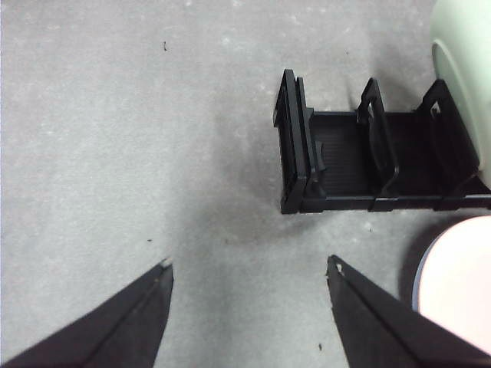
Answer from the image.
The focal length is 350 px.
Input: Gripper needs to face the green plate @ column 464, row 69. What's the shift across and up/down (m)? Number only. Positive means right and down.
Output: 0.163, -0.060
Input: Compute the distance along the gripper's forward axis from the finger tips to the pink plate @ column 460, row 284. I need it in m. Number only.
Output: 0.173
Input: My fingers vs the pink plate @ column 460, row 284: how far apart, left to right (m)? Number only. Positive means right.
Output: 0.198
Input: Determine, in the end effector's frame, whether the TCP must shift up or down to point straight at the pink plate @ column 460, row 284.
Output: down
